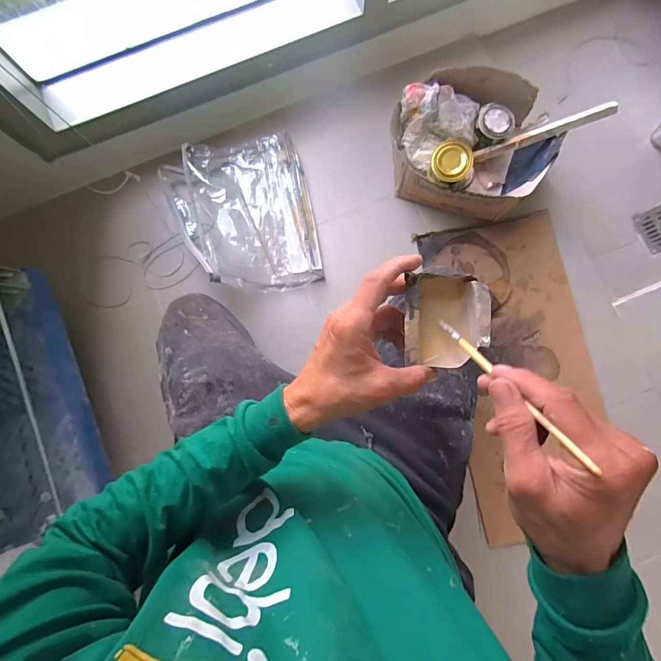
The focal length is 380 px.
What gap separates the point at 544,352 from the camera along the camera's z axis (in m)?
0.81

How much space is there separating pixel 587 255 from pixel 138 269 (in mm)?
982

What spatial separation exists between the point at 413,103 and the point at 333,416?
712 millimetres

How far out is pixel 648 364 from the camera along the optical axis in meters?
0.82

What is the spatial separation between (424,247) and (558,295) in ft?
1.01

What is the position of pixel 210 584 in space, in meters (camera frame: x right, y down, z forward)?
(-0.081, 0.171, 0.258)

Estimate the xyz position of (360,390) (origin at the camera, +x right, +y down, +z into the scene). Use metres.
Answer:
(0.023, 0.046, 0.294)

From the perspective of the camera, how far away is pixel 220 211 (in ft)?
2.67

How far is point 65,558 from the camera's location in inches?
10.69

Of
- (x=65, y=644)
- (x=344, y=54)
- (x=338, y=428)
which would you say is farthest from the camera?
(x=344, y=54)

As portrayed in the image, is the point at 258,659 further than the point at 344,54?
No

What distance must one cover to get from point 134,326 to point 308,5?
0.73m

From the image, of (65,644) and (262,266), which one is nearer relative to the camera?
(65,644)

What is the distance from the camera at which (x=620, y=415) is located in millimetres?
805

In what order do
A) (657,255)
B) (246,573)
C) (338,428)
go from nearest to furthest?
(246,573) → (338,428) → (657,255)

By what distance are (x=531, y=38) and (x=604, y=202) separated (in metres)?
0.42

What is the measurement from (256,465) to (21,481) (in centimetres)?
57.4

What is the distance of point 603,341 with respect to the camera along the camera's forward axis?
81.9 centimetres

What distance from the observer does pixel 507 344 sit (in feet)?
2.65

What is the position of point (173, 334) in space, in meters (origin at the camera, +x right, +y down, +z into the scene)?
(-0.271, 0.007, 0.659)

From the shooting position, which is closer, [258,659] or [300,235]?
[258,659]

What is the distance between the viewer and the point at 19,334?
0.66 m

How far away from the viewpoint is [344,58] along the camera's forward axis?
0.78 meters
